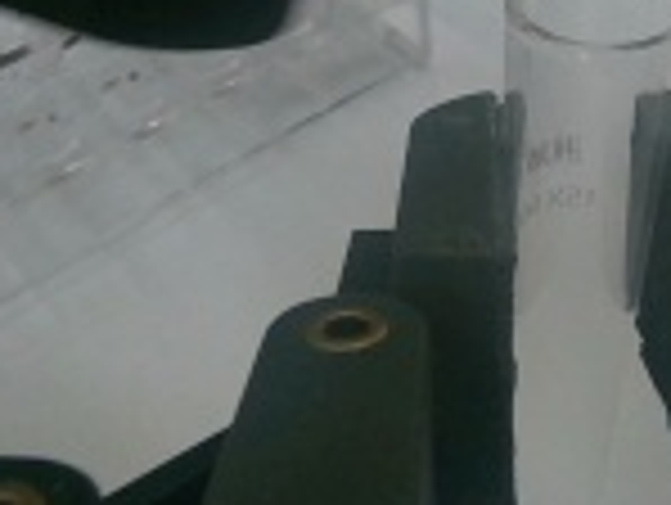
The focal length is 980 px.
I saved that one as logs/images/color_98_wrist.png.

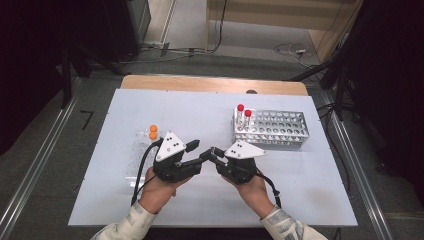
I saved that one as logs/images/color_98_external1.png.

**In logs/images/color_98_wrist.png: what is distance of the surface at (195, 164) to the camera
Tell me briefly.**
Maybe 28.2 centimetres.

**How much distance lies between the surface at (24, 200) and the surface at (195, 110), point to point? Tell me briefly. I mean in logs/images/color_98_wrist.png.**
~4.9 centimetres

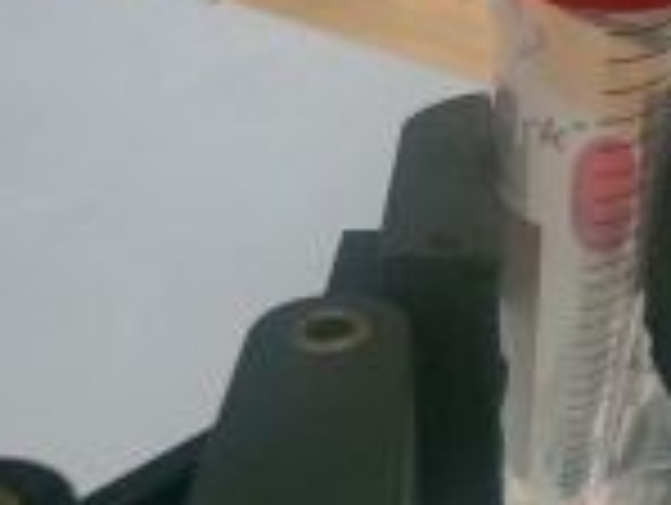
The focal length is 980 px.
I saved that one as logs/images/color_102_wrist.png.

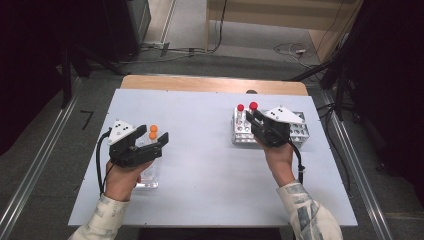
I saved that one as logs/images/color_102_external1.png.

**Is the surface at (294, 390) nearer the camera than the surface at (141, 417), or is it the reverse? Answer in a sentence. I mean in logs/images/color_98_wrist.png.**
That's the surface at (294, 390).

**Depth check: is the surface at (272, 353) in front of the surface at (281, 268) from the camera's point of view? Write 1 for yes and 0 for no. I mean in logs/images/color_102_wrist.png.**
1

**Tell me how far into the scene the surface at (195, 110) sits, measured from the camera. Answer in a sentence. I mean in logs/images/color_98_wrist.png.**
It's 27.3 centimetres away.

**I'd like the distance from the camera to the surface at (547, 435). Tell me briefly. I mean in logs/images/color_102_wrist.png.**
Estimated at 10.3 centimetres.

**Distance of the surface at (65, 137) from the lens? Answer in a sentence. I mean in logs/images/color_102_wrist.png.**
The camera is 40.2 centimetres from the surface at (65, 137).

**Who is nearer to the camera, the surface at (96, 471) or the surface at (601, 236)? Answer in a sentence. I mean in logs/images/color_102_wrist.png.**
It looks like the surface at (601, 236) is nearer.

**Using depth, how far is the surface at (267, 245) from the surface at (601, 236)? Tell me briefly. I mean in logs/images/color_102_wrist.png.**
Around 27.6 centimetres.

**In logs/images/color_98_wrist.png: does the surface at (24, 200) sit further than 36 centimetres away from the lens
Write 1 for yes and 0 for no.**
0

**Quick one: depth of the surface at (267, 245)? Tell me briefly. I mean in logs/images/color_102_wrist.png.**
35.2 centimetres, roughly.

